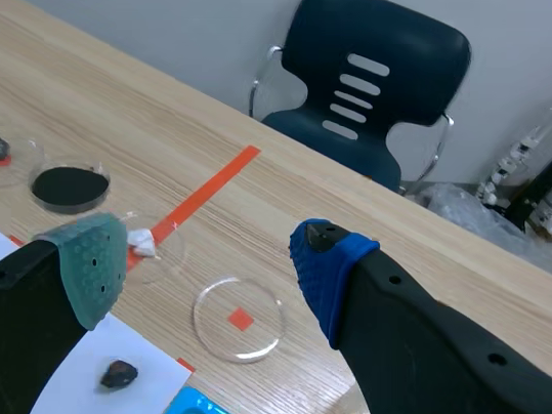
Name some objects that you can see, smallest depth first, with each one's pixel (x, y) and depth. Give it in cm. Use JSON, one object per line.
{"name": "dark rock", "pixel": [119, 374], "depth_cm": 32.2}
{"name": "clear glass petri dish", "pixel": [238, 320], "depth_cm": 39.9}
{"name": "clear glass petri dish", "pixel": [169, 258], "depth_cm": 43.1}
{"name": "clear glass petri dish", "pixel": [93, 198], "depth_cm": 45.8}
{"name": "petri dish with black powder", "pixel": [67, 184], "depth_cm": 46.7}

